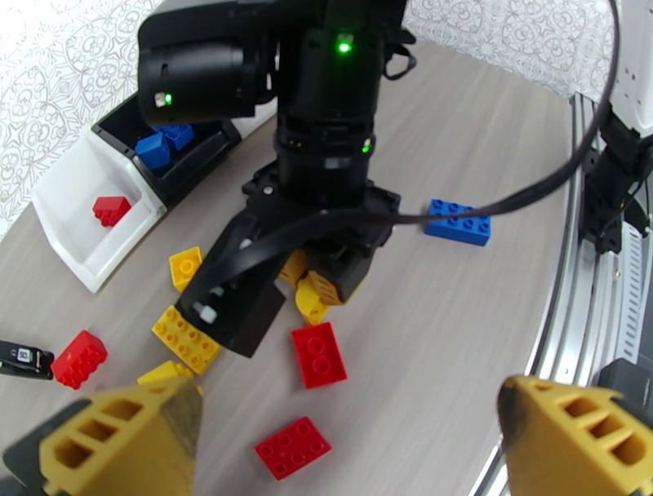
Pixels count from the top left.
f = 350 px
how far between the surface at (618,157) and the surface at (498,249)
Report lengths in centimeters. 20.2 cm
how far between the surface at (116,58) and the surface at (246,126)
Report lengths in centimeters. 36.3 cm
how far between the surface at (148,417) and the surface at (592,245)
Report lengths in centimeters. 43.0 cm
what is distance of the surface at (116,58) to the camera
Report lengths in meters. 0.436 m
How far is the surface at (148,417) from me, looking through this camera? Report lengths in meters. 0.061 m
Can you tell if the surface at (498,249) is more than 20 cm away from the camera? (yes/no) yes
